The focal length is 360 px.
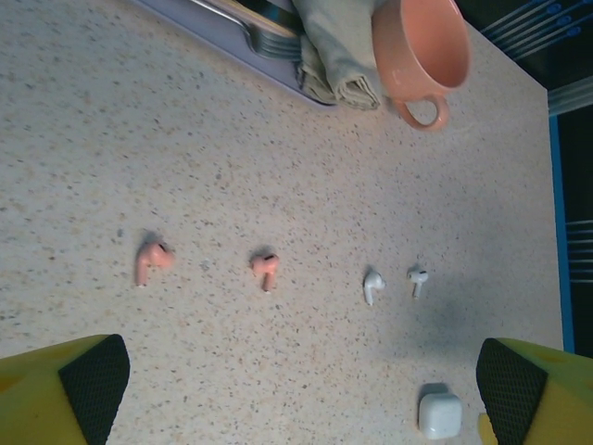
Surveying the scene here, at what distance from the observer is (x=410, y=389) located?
0.382 m

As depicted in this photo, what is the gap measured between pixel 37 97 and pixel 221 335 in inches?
7.96

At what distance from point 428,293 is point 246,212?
0.247 m

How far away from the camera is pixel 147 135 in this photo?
0.261 metres

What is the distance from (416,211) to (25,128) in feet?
1.227

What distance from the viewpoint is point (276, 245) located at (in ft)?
1.022

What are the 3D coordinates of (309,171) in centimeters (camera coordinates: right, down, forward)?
(1.2, -4.7, 34.1)

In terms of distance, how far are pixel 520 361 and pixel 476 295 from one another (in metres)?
0.445

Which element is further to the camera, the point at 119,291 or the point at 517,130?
the point at 517,130

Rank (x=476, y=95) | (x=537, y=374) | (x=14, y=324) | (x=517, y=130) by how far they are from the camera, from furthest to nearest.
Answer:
(x=517, y=130) > (x=476, y=95) > (x=14, y=324) > (x=537, y=374)

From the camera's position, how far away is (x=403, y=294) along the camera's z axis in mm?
395

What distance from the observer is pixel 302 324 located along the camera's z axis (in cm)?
31.6

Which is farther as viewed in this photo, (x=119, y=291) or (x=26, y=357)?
(x=119, y=291)

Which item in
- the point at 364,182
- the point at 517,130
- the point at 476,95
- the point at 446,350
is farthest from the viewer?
the point at 517,130

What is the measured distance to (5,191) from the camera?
21.0 centimetres

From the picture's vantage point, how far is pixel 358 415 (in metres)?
0.339

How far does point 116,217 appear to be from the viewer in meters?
0.243

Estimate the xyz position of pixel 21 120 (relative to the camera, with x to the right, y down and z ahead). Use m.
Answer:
(-0.169, -0.063, 0.219)

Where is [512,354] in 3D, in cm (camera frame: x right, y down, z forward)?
(5.0, 3.0, 8.2)

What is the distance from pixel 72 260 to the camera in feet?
0.740

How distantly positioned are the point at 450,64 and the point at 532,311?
40.6cm

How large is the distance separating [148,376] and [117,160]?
5.85 inches

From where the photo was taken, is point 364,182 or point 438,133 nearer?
point 364,182
